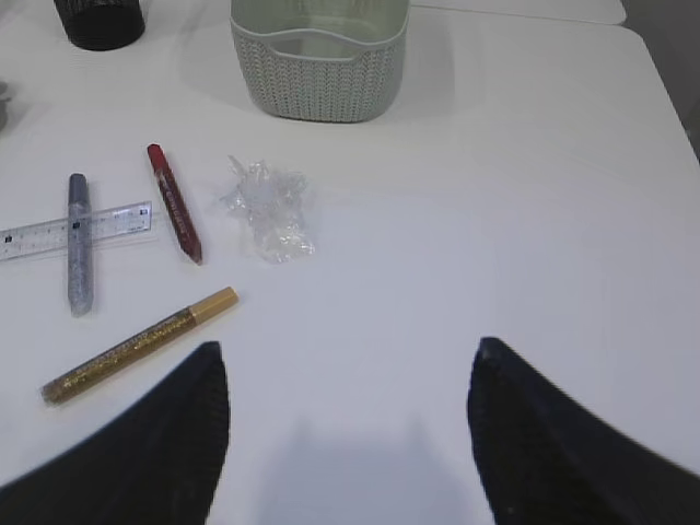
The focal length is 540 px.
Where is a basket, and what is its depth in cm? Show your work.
Pixel: (321, 59)
Edges: (238, 61), (404, 61)
Size in pixels = 404 - 238 = 166 px
Actual size ≈ 14.4 cm
Depth = focal length × actual size / size in pixels = 540 × 14.4 / 166 = 46.8 cm
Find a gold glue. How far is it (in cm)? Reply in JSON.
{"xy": [136, 346], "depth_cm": 34.8}
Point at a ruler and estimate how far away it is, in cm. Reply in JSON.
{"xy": [120, 223], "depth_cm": 39.8}
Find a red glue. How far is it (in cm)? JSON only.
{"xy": [174, 203], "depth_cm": 41.9}
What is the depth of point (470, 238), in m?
0.431
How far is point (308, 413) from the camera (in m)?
0.338
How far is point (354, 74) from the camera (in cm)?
45.3
